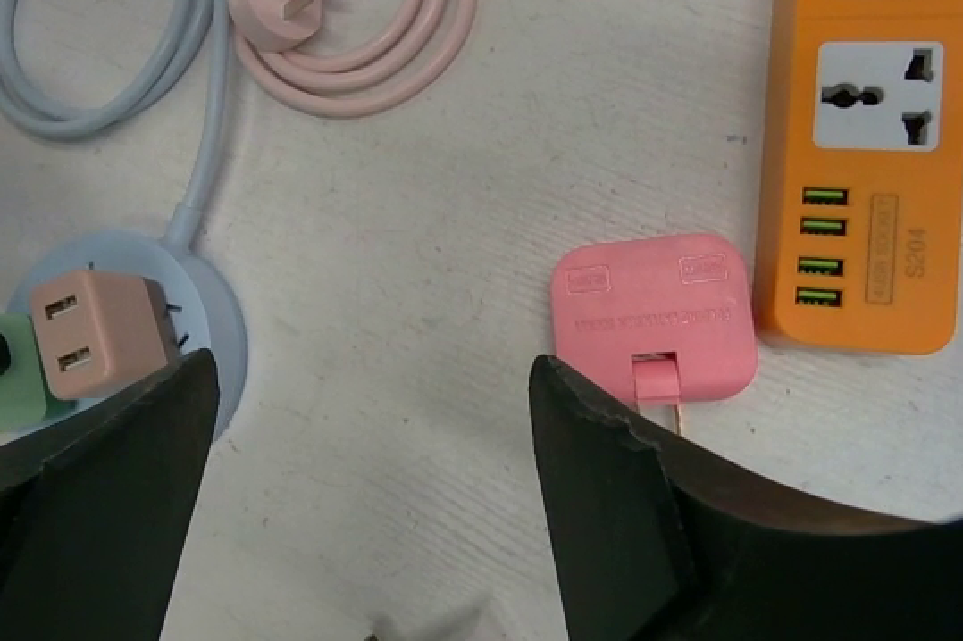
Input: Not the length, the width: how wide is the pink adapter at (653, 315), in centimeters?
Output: approximately 6.4 cm
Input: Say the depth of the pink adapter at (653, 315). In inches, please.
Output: approximately 9.3 in
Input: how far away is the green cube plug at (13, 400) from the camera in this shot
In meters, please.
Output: approximately 0.245 m
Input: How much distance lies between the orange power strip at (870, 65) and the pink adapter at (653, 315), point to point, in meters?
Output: approximately 0.101 m
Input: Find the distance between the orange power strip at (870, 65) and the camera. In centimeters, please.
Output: approximately 21.3 cm
